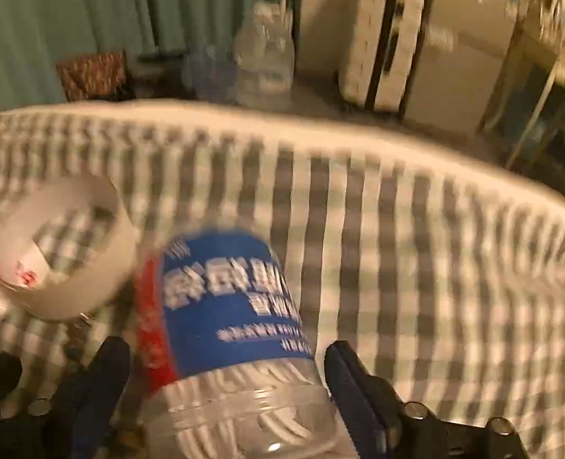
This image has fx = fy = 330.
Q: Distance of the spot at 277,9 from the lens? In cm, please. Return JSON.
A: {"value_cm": 104.4}
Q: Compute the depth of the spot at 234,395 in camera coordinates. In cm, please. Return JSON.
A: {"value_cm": 7.7}
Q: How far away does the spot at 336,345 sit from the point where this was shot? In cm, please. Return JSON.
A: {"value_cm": 10.2}
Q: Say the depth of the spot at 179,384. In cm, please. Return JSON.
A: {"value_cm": 7.9}
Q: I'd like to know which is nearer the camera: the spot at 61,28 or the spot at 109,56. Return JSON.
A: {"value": "spot at 61,28"}
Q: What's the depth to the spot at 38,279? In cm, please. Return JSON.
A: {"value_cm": 14.3}
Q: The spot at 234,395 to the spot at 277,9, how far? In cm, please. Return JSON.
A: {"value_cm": 130.3}
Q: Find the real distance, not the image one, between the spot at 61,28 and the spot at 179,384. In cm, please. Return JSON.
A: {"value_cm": 156.6}
